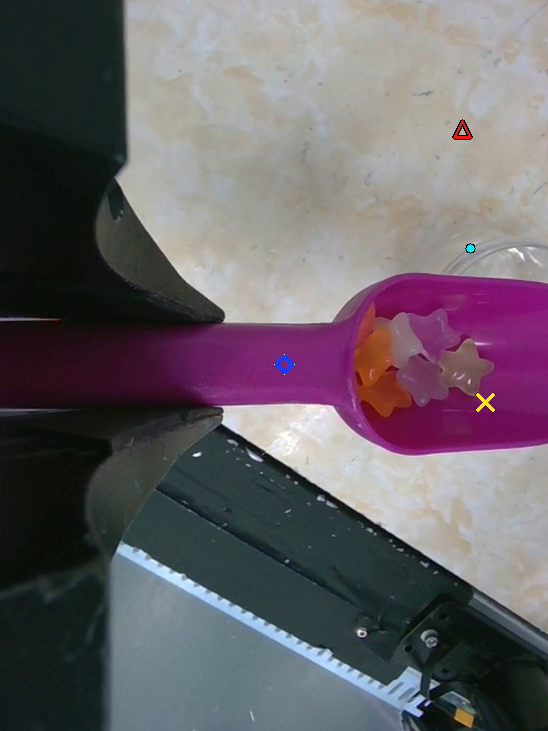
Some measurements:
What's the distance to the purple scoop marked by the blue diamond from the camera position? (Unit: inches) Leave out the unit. 5
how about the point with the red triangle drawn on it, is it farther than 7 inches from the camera Yes.
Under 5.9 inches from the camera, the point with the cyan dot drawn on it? No.
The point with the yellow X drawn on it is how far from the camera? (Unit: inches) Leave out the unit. 7
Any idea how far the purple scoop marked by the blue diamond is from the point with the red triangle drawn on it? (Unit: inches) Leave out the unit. 9
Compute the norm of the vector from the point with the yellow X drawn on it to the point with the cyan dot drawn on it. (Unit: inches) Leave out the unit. 6
